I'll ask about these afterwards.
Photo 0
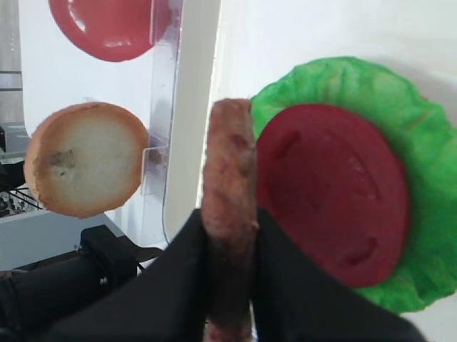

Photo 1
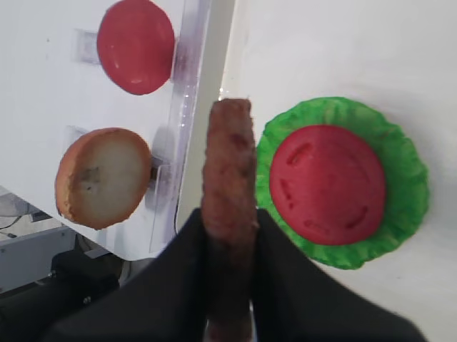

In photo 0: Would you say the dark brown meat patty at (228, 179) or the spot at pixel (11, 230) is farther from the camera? The spot at pixel (11, 230).
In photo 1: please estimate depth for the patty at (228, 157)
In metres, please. Approximately 0.102 m.
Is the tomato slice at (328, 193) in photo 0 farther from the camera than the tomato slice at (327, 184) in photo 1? No.
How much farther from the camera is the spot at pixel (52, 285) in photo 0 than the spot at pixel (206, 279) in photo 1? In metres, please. 0.285 m.
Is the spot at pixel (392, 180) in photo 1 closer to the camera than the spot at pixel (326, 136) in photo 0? No.
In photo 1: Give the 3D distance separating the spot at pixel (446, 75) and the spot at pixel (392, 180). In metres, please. Approximately 0.076 m.
